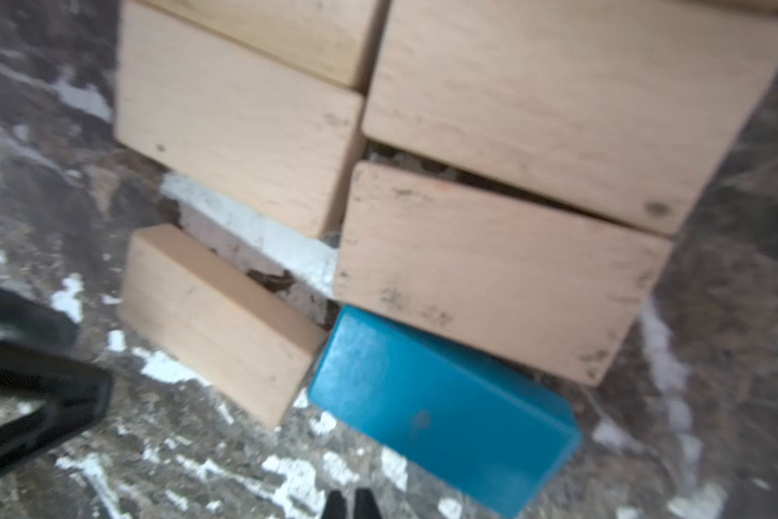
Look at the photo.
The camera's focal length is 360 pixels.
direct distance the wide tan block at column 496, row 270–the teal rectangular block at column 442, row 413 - 3.3 centimeters
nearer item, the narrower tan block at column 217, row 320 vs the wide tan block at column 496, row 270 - the wide tan block
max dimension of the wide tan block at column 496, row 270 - 6.0 centimeters
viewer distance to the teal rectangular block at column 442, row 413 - 8.3 centimeters
